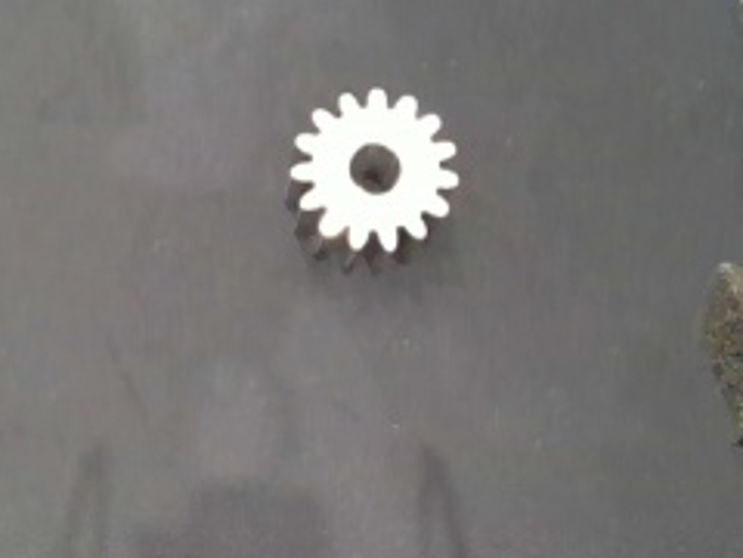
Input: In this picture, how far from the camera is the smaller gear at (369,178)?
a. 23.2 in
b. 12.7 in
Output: b.
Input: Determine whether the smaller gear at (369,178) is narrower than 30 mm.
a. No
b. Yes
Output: a.
